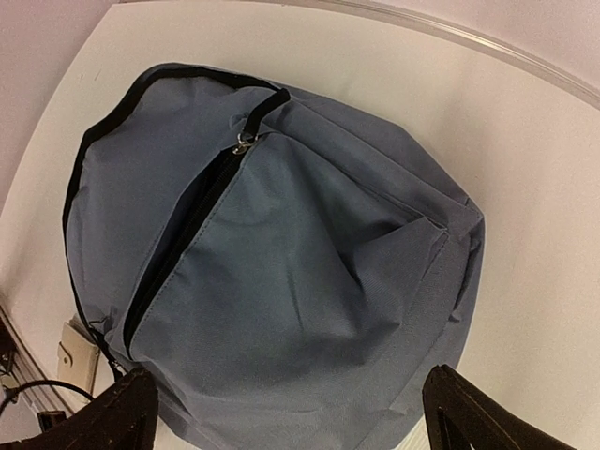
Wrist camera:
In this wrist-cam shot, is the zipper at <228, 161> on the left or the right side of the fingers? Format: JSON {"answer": "left"}
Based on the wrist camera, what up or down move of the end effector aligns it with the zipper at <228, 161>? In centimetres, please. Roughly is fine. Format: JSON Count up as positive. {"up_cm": 3}
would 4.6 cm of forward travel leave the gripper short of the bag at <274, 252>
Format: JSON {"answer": true}
